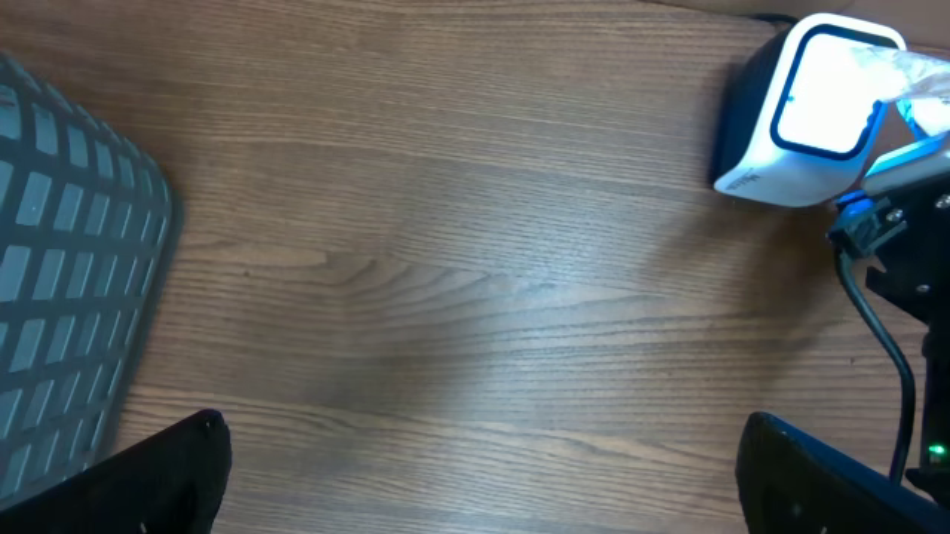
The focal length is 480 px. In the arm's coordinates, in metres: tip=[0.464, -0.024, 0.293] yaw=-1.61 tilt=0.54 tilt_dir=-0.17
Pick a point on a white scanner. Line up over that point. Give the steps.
White scanner: at (811, 107)
Where the gripper would land: (446, 339)
Offset right in the image: about 0.255 m
Offset up in the image: about 0.171 m
Image right, in the arm's axes = (cos(yaw), sin(yaw)) = (cos(-1.61), sin(-1.61)) = (-0.039, -0.999)
Image up, in the arm's axes = (-sin(yaw), cos(yaw)) = (0.999, -0.039)
Move = offset right * image right + offset up * image up = 0.255 * (-0.039, -0.999) + 0.171 * (0.999, -0.039) = (0.161, -0.261) m
Target = tip + move = (0.464, -0.024) + (0.161, -0.261) = (0.625, -0.285) m
Distance to move = sqrt(0.161^2 + (-0.261)^2) = 0.307 m
Lined up before the move (within 0.02 m)? 0.307 >= 0.02, so no
